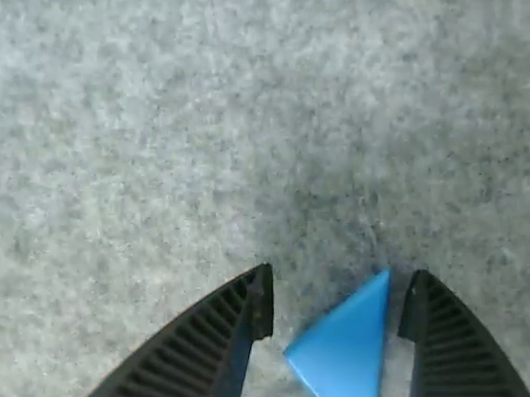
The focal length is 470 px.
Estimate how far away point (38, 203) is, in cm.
14.2
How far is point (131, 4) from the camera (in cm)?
13.1
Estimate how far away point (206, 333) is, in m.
0.10
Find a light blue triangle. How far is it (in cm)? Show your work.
Location: (344, 367)
Edge pixels: (285, 354), (383, 362)
Size in pixels = √((383 − 285)² + (362 − 354)²) = 98 px
Real size ≈ 2.5 cm
Depth = focal length × real size / size in pixels = 470 × 2.5 / 98 = 12.0 cm
